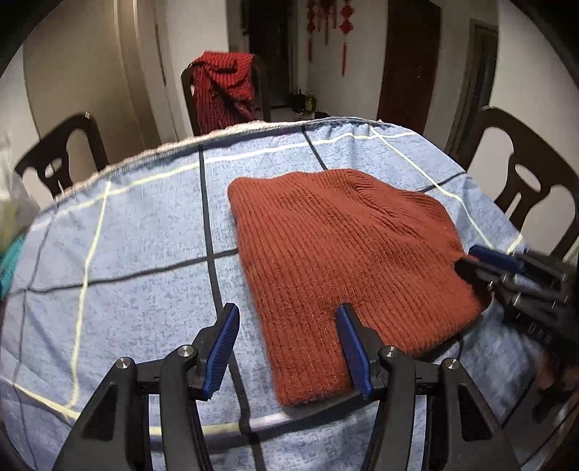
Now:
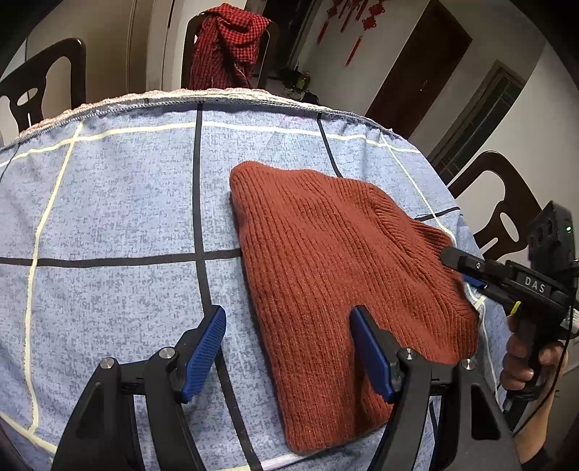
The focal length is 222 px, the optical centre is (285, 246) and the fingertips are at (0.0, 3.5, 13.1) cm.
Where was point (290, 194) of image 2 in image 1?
[273, 194]
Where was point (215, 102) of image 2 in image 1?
[211, 142]
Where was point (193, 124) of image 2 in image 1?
[197, 163]
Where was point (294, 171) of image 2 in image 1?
[279, 177]
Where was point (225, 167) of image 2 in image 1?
[227, 190]
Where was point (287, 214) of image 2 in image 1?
[272, 211]
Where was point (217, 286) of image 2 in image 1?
[223, 276]
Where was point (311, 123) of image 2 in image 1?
[297, 136]
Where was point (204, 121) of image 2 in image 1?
[206, 159]
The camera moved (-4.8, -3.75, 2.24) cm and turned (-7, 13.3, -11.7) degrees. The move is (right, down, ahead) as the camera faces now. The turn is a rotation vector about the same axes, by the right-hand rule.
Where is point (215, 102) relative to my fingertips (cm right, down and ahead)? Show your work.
Match in image 1: (211, 142)
Lens distortion: too large to triangulate
Depth by eye ≈ 20.6 cm
Right of the camera ≈ -8.1 cm
Down from the camera ≈ -16.5 cm
Offset = (right, down, depth) - fingertips = (-8.1, -16.5, 20.6) - (0.0, 3.5, 13.1) = (-8.1, -20.0, 7.5) cm
Between the fingers? no
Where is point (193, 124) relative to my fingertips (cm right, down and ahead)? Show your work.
Match in image 1: (197, 163)
Lens distortion: too large to triangulate
Depth by eye ≈ 19.7 cm
Right of the camera ≈ -9.9 cm
Down from the camera ≈ -13.1 cm
Offset = (right, down, depth) - fingertips = (-9.9, -13.1, 19.7) - (0.0, 3.5, 13.1) = (-9.9, -16.6, 6.6) cm
Between the fingers? no
